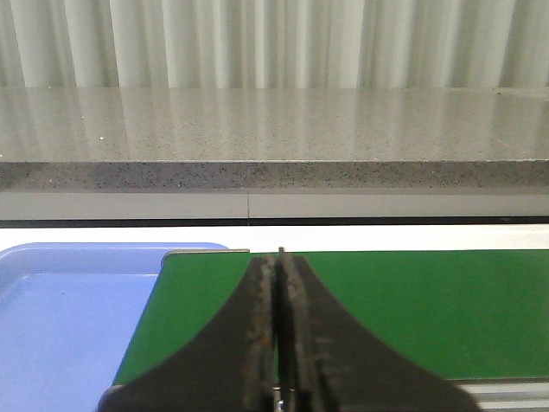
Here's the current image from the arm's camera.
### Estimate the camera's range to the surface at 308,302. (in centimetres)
8.5 cm.

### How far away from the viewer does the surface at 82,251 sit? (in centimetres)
46.2 cm.

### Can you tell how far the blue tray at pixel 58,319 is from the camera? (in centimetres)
40.6 cm.

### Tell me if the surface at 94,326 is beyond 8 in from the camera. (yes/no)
Yes.

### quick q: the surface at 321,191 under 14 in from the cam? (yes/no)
No.

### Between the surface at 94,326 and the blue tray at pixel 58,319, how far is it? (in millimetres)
39 mm.

